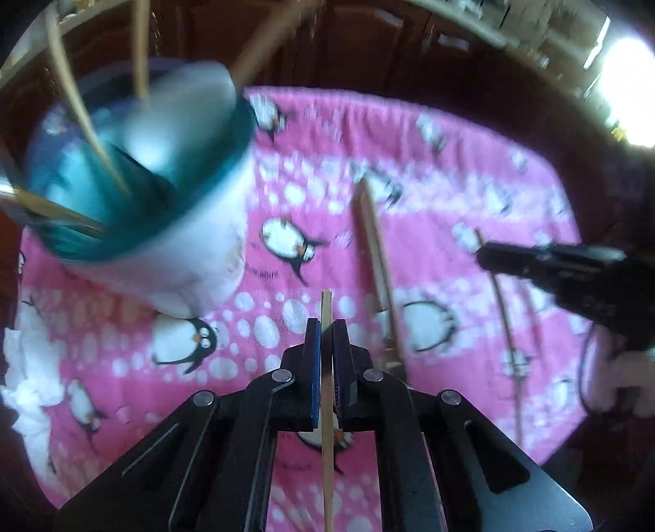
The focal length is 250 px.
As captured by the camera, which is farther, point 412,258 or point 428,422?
point 412,258

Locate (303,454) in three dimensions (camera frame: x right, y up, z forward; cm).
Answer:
(-1.3, -12.1, 13.1)

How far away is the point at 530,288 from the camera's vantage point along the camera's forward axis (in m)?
0.227

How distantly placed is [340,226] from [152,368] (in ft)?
0.613

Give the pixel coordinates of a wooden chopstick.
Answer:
(326, 442)

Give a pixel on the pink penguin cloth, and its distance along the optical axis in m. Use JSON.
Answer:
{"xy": [471, 213], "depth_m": 0.260}

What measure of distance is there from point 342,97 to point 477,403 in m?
0.324

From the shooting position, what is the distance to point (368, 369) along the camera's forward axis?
0.271 feet

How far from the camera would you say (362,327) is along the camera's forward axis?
0.178 m

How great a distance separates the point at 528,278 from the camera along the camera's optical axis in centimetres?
11.9

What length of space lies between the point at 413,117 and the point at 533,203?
0.254 m

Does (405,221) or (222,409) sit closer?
(222,409)

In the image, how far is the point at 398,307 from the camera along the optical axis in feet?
0.625

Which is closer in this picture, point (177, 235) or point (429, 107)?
point (177, 235)

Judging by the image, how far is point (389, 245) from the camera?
21.6cm

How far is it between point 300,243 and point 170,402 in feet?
0.510

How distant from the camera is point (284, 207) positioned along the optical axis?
21.3 cm

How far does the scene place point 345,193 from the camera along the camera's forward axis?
0.764 feet

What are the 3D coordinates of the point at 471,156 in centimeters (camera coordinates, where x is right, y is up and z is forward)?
(19.6, 14.8, 26.9)
